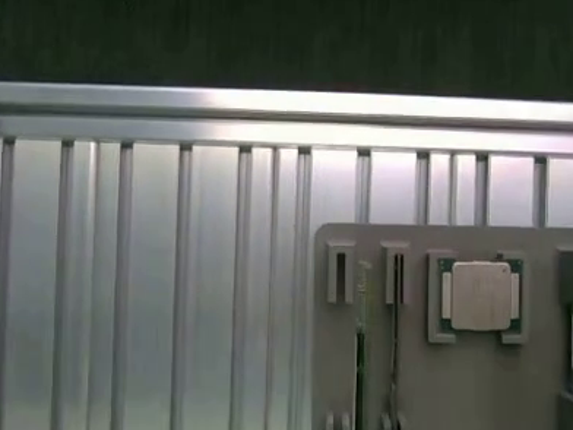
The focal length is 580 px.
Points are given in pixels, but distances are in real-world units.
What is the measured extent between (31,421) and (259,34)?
1.02 metres

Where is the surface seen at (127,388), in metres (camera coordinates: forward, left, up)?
(0.386, 0.105, -0.115)

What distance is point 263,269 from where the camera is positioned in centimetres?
38.5

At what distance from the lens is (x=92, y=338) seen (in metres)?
0.39

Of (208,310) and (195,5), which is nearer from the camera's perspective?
(208,310)

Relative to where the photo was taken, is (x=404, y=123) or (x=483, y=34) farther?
(x=483, y=34)

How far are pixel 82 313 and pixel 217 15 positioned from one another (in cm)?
100.0

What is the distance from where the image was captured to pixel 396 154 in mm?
384

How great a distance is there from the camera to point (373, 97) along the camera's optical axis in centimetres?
38.8

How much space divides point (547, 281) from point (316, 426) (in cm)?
17.8

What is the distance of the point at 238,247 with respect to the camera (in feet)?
1.27

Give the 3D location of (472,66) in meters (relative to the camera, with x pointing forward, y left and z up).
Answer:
(1.221, -0.401, 0.319)

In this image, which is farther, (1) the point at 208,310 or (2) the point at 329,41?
(2) the point at 329,41

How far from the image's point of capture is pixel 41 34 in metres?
1.28

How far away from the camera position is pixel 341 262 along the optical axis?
0.36 m

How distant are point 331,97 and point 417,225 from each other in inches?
4.09

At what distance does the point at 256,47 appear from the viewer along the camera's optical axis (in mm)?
1250

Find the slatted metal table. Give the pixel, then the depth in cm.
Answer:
(130, 322), 38.8 cm
